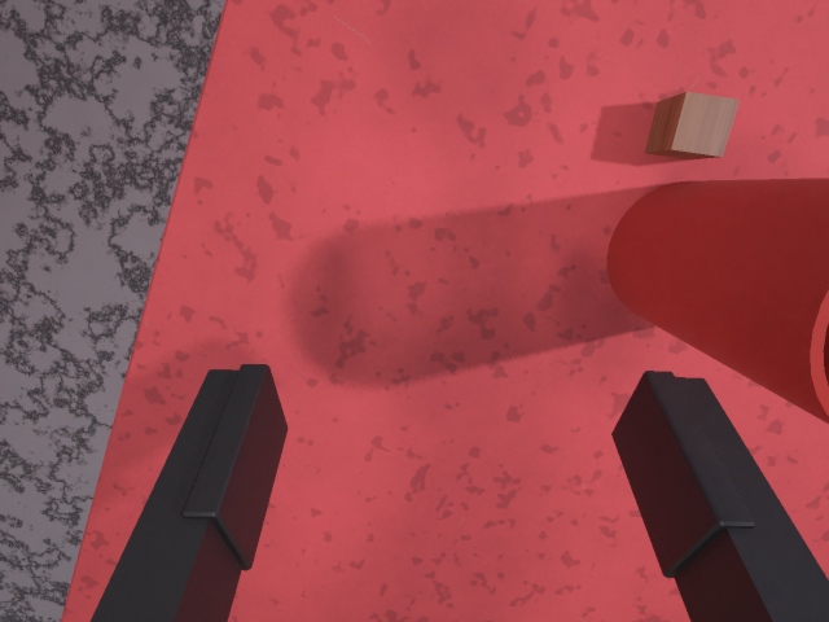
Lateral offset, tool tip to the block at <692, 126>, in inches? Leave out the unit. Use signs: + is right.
+3.8

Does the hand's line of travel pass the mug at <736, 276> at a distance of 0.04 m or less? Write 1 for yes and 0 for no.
0

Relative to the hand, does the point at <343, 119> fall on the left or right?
left

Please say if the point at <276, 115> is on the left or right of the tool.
left

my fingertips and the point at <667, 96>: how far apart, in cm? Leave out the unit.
16.7

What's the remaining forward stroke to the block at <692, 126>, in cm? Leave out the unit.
10.7

